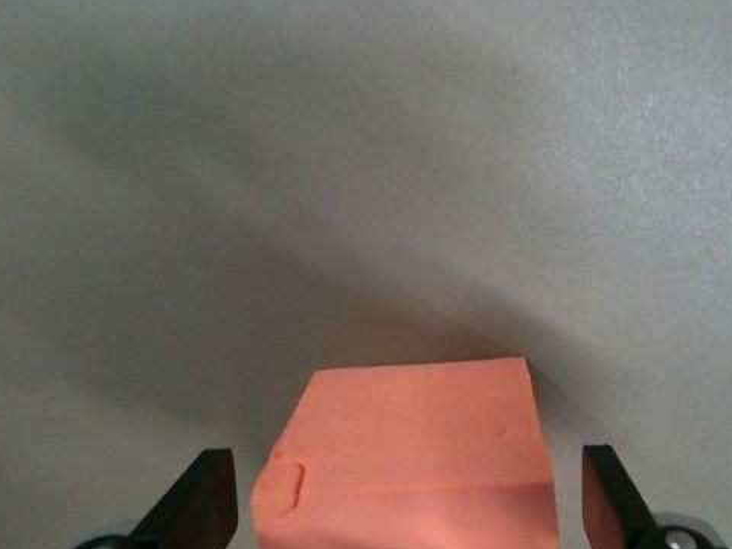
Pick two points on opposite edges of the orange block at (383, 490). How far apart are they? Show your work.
True span ≈ 6.2 cm
Endpoints: (251, 499), (551, 479)
Span in pixels = √((551 - 251)² + (499 - 479)²) = 301 px
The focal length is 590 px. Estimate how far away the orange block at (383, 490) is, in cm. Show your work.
Depth = focal length × true span / span in pixels = 590 × 6.2 / 301 = 12.2 cm
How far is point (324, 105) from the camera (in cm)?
15.7
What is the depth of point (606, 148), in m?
0.157
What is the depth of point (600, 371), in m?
0.172
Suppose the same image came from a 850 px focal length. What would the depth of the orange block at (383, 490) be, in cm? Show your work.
Depth = focal length × true span / span in pixels = 850 × 6.2 / 301 = 17.5 cm
